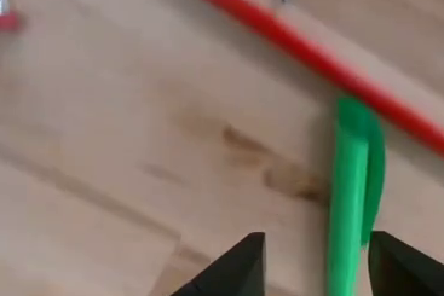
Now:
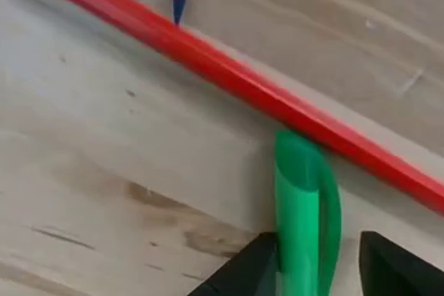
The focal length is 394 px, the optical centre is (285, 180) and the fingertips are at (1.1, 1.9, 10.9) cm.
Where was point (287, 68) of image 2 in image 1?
[357, 39]
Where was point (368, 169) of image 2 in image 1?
[411, 129]
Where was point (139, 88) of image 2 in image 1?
[237, 56]
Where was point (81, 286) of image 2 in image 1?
[167, 220]
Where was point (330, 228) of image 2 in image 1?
[374, 177]
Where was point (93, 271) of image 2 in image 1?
[180, 205]
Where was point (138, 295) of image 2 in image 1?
[216, 229]
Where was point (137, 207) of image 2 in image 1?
[227, 149]
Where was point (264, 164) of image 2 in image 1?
[328, 121]
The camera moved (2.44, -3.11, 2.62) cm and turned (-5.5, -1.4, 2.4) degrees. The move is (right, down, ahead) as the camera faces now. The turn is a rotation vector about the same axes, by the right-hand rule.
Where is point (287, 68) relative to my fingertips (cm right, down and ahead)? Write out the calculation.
Same point in image 1: (357, 39)
Lens distortion: small
Corrected for the turn = (357, 39) rotated by (5.5, 1.4, -2.4) degrees = (363, -9)
Disparity in y = -9 - 68 = -77 px
Pixels from centre = -9 - 180 = -189 px
Depth = (focal length * move down - pixels from centre * move ahead) / disparity = (394 * (-3.11) - (-189) * 2.62) / (-77) = (-1225.34 - (-495.18)) / (-77) = -730.16 / (-77) = 9.5 cm
Right of the camera = (x - centre x) * depth / focal length = (287 - 285) * 9.5 / 394 = 0.0 cm
Down from the camera = (y - centre y) * depth / focal length = (68 - 180) * 9.5 / 394 = -2.7 cm
From the fingertips = (right, down, depth) - fingertips = (0.0, -2.7, 9.5) - (1.1, 1.9, 10.9) = (-1.1, -4.6, -1.4) cm
Between the fingers? no
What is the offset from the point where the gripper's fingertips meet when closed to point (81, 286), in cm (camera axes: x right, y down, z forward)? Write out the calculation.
Same point in image 1: (167, 220)
Lens distortion: small
Corrected for the turn = (167, 220) rotated by (5.5, 1.4, -2.4) degrees = (179, 187)
Disparity in y = 187 - 286 = -99 px
Pixels from centre = 187 - 180 = 7 px
Depth = (focal length * move down - pixels from centre * move ahead) / disparity = (394 * (-3.11) - 7 * 2.62) / (-99) = (-1225.34 - 18.34) / (-99) = -1243.68 / (-99) = 12.6 cm
Right of the camera = (x - centre x) * depth / focal length = (81 - 285) * 12.6 / 394 = -6.5 cm
Down from the camera = (y - centre y) * depth / focal length = (286 - 180) * 12.6 / 394 = 3.4 cm
From the fingertips = (right, down, depth) - fingertips = (-6.5, 3.4, 12.6) - (1.1, 1.9, 10.9) = (-7.6, 1.5, 1.7) cm
Between the fingers? no
